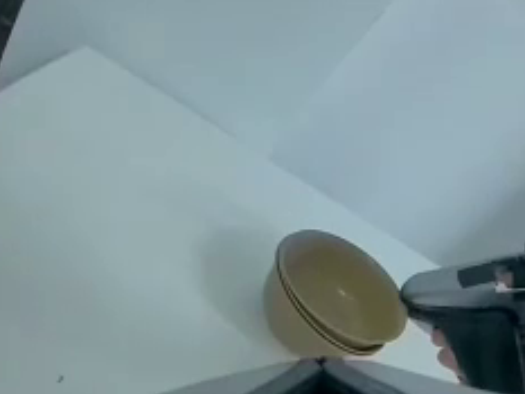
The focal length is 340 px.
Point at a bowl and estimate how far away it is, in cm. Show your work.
Pixel: (345, 296)
Endpoints: (286, 238), (389, 342)
Size in the image = √((389 - 286)² + (342 - 238)²) = 146 px
True size ≈ 12.3 cm
Distance from the camera = focal length · true size / size in the image = 340 · 12.3 / 146 = 28.6 cm
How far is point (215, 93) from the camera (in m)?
0.454
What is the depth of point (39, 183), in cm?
19.9
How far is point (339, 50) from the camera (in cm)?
44.7
